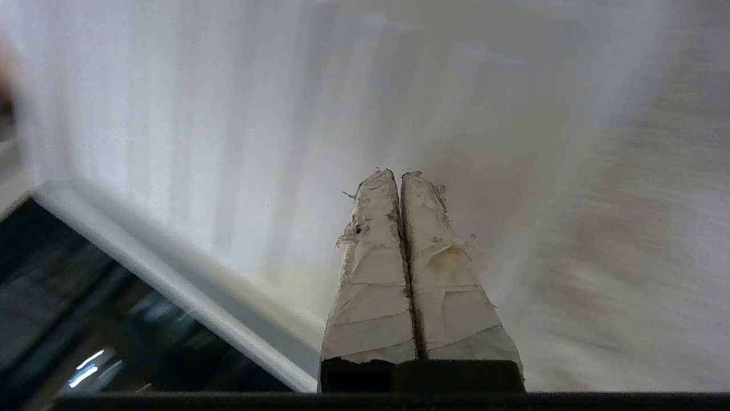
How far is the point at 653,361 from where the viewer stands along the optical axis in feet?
0.691

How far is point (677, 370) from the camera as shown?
0.671ft
